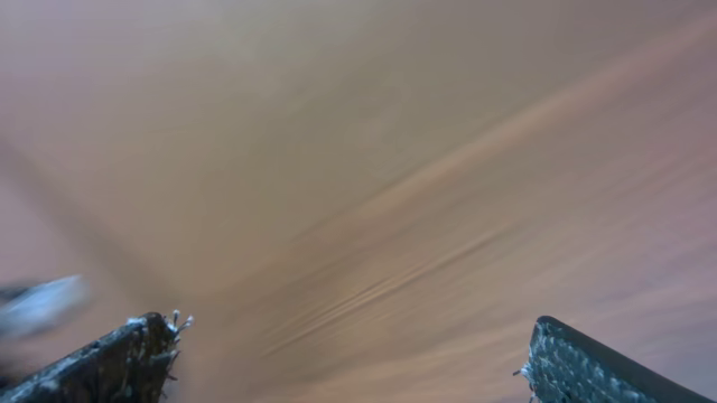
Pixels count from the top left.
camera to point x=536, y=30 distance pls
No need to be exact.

Estimated at 49 cm.

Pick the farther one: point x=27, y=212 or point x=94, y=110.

It's point x=27, y=212.

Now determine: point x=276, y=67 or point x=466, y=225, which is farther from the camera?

Farther: point x=276, y=67

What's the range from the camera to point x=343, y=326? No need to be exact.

About 44 cm.

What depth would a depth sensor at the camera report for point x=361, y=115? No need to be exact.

It's roughly 62 cm from the lens.

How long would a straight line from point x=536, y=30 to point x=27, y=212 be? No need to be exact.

~116 cm

